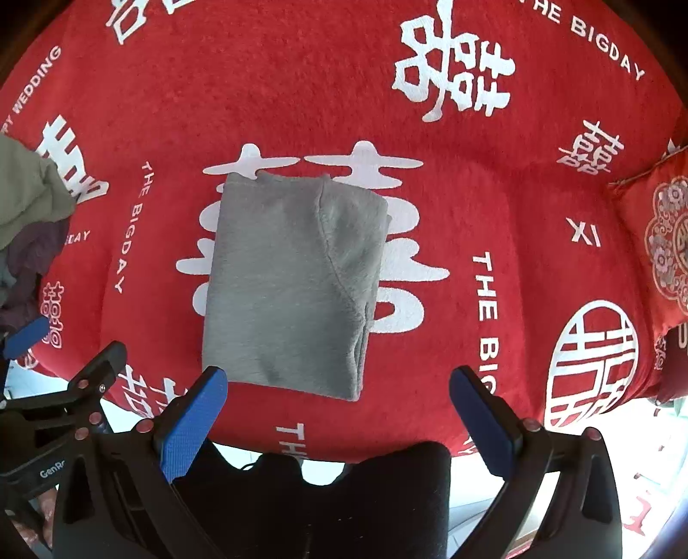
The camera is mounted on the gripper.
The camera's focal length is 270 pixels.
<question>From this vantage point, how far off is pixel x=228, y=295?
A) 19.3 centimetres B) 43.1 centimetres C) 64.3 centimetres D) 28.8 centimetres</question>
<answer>D) 28.8 centimetres</answer>
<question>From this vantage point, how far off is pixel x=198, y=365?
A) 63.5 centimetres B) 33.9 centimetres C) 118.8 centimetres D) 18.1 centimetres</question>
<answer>B) 33.9 centimetres</answer>
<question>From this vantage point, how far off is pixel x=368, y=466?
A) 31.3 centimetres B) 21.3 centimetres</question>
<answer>A) 31.3 centimetres</answer>
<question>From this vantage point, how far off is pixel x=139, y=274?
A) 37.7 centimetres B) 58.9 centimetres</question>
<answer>A) 37.7 centimetres</answer>
